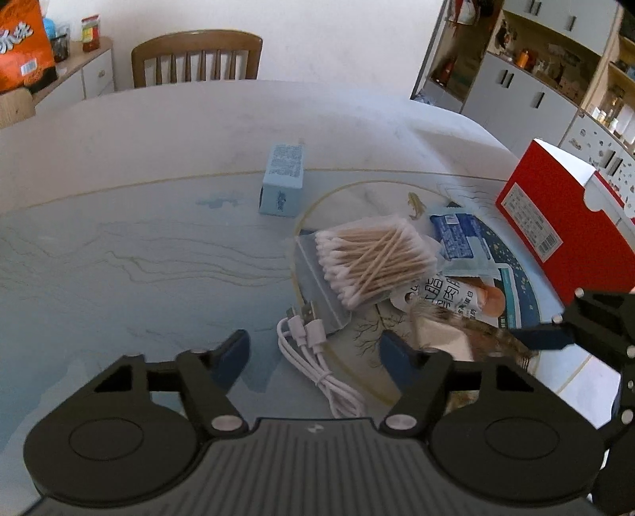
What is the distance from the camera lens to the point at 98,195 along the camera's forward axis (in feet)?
0.720

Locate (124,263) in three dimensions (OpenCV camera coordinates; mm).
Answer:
(-139, 0, 184)

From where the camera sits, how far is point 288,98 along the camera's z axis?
1.356 ft

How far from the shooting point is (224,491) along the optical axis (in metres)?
0.038

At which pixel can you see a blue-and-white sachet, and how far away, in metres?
(455, 234), 0.241 metres

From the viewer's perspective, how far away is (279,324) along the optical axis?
0.175 metres

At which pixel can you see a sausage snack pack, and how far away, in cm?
(449, 296), 20.3 cm

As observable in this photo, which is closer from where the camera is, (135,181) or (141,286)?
(141,286)

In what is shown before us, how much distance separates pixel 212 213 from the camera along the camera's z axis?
0.231 metres

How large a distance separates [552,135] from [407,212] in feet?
6.870

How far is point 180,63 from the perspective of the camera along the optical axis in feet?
2.555

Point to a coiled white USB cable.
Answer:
(318,357)

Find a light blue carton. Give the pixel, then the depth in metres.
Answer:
(284, 179), 0.226 metres

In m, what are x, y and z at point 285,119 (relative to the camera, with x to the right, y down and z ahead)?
(-0.040, -0.193, 0.362)

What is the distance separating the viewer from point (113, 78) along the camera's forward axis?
743 millimetres

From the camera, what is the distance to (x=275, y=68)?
0.962 meters

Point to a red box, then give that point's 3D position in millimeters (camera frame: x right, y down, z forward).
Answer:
(556, 214), at (271, -56, 250)

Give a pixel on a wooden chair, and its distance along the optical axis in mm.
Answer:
(197, 58), 796 mm

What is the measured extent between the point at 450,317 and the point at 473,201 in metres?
0.223

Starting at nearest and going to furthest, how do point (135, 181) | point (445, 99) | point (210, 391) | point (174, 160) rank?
1. point (210, 391)
2. point (135, 181)
3. point (174, 160)
4. point (445, 99)

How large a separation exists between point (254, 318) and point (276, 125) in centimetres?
26.8

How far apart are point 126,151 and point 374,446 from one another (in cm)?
35.2
